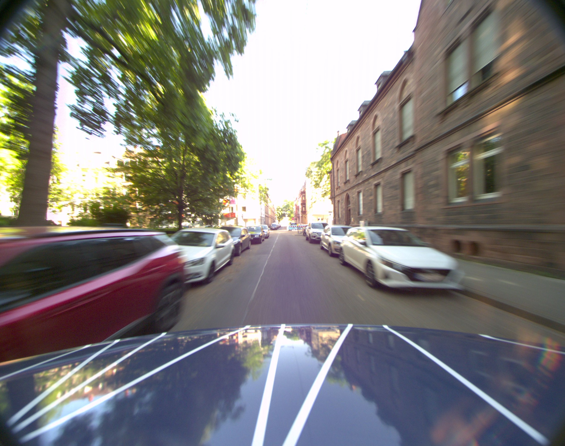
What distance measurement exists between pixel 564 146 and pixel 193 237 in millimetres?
9379

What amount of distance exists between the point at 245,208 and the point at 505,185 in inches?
1834

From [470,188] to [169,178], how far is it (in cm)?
1872

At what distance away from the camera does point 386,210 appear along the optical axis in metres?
12.2

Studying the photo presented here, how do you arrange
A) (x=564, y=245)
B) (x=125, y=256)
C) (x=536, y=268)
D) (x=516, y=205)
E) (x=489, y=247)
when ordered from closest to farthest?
1. (x=125, y=256)
2. (x=564, y=245)
3. (x=536, y=268)
4. (x=516, y=205)
5. (x=489, y=247)

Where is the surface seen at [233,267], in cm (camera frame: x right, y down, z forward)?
(-200, 172, 800)

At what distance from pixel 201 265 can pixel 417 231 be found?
29.8ft

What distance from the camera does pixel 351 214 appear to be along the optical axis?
62.0 ft

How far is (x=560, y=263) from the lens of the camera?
4342mm

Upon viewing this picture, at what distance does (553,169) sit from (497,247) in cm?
225

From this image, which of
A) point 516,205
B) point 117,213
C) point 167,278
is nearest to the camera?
point 167,278

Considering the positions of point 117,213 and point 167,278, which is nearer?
point 167,278

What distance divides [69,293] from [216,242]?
4.60 m

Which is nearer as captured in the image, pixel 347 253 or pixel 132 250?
pixel 132 250

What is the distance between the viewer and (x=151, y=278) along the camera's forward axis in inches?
106

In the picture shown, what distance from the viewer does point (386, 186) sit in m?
12.3

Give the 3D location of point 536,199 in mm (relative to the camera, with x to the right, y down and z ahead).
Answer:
(6075, -623, 4768)

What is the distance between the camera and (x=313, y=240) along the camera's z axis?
14.6m

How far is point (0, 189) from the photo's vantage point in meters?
27.0

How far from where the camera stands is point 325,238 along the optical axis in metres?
10.3

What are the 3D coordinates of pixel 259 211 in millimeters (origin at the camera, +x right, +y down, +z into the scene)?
(-5449, -3213, 45183)

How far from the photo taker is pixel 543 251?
4599 mm
